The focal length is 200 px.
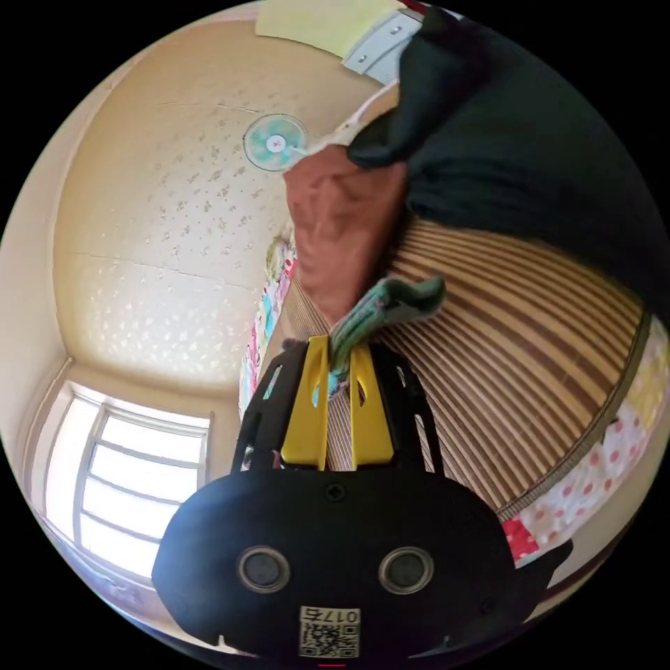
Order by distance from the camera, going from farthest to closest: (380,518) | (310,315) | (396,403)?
(310,315) → (396,403) → (380,518)

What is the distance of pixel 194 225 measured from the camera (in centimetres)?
101.6

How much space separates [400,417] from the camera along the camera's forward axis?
7.1 cm

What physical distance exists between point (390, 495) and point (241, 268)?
5.212 feet

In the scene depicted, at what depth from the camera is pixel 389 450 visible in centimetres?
6.1

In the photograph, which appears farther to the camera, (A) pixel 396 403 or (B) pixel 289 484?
(A) pixel 396 403

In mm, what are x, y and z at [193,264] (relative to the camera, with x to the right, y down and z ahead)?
(-1027, -567, 1171)

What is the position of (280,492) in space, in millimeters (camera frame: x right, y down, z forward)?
(-15, 41, 44)

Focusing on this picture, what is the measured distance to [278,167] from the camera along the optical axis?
97.2cm

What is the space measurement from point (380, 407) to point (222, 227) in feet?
5.028

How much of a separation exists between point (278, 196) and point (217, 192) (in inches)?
16.53

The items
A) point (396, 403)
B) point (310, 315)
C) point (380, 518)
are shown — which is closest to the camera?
point (380, 518)

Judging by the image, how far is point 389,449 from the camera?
6.1cm

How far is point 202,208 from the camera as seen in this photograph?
3.182 ft

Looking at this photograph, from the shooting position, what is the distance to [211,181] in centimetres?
88.4

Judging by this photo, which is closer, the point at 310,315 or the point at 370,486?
the point at 370,486

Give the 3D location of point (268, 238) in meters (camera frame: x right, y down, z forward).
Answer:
(-0.472, -0.747, 1.267)

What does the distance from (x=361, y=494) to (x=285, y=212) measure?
1.533m

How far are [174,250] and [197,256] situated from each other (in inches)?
7.48

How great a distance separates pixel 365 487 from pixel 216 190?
5.159 ft

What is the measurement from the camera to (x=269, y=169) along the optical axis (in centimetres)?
96.6

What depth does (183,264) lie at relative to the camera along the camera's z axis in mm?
1136
